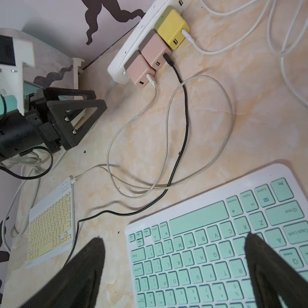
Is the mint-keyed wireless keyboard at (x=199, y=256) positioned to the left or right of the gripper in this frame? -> right
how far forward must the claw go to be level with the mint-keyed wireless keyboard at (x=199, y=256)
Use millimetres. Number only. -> 69
